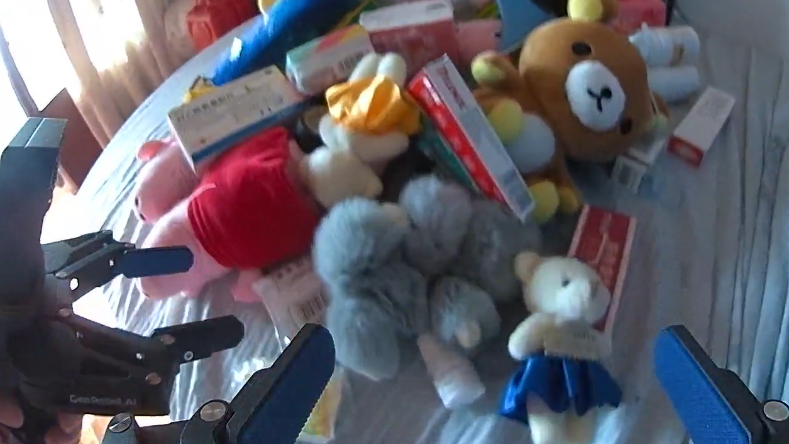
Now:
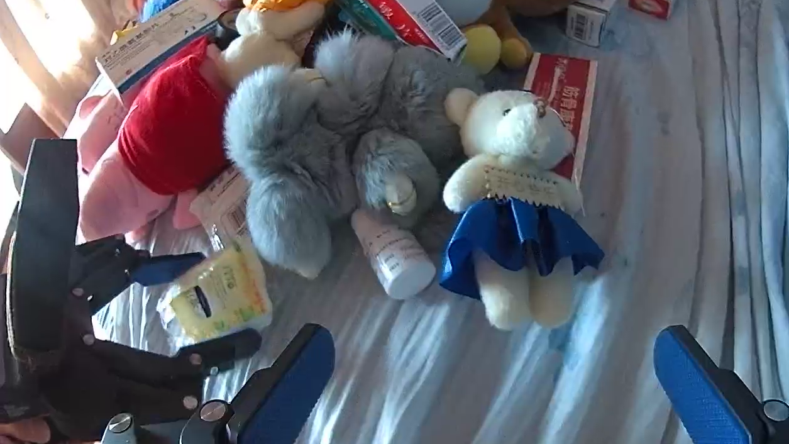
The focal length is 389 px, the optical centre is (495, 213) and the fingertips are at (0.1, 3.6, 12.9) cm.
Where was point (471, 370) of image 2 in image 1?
out of view
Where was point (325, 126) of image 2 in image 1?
[409, 264]
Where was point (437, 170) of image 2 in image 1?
[499, 314]
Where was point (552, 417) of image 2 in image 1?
out of view
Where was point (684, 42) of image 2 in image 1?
[712, 192]
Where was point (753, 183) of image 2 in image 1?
[750, 337]
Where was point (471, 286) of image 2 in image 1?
[522, 417]
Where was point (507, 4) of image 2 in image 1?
[565, 153]
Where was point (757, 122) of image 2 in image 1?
[763, 277]
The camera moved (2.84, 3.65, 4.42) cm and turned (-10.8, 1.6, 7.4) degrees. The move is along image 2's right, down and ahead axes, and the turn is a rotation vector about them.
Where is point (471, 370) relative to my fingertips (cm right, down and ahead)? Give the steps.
In image 1: out of view, so can't triangulate
Depth ≈ 17.1 cm
Right of the camera ≈ -1.1 cm
Down from the camera ≈ 7.3 cm
Offset = (right, down, depth) - fingertips = (-1.1, 7.3, 17.1) - (0.1, 3.6, 12.9) = (-1.2, 3.7, 4.2) cm
Between the fingers? no
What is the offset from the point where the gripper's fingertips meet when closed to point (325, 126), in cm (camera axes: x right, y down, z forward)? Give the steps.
In image 1: (409, 264)
Lens distortion: too large to triangulate
Depth ≈ 17.0 cm
Right of the camera ≈ -8.1 cm
Down from the camera ≈ -4.2 cm
Offset = (right, down, depth) - fingertips = (-8.1, -4.2, 17.0) - (0.1, 3.6, 12.9) = (-8.2, -7.8, 4.1) cm
Between the fingers? no
